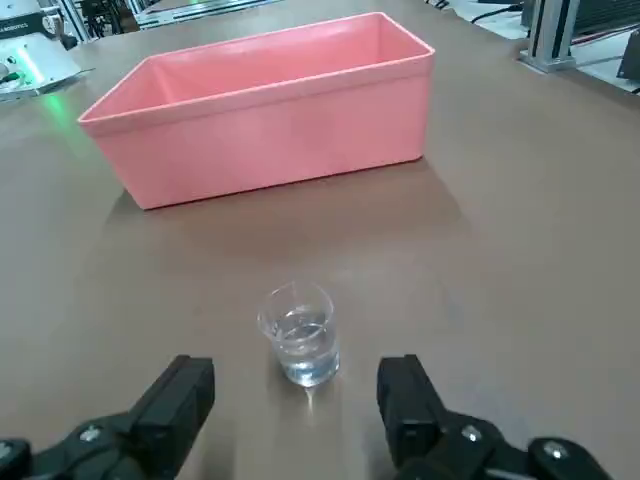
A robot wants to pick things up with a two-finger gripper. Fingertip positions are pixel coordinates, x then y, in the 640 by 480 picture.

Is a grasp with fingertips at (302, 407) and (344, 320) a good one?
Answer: Yes

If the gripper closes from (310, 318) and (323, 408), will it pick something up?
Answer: Yes

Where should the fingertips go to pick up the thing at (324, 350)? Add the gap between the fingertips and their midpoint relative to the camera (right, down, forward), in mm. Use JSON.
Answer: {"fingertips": [[260, 384], [362, 341]], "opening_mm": 61, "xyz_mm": [-6, 66, 216]}

